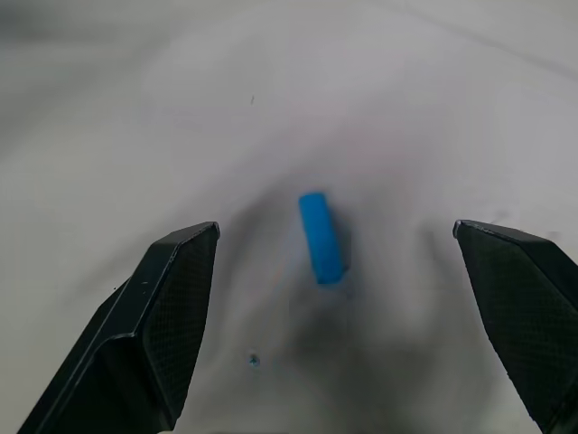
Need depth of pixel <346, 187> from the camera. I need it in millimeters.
Roughly 143 mm
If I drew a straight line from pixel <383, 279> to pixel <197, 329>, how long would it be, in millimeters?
Roughly 66 mm
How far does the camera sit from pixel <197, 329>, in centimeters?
Roughly 8.2 cm
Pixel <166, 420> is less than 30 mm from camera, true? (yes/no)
No
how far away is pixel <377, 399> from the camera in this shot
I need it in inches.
Roughly 3.9 in
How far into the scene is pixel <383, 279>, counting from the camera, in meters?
Roughly 0.120 m
